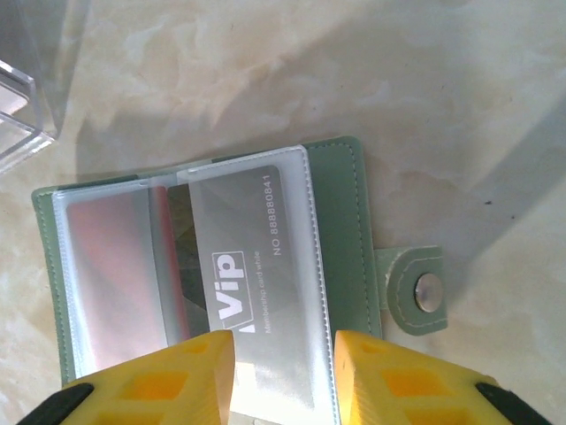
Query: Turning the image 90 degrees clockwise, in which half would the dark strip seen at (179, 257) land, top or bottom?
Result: Top.
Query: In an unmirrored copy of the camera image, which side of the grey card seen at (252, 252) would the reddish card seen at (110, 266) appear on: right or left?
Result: Left.
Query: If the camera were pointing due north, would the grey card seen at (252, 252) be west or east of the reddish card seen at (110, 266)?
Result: East.
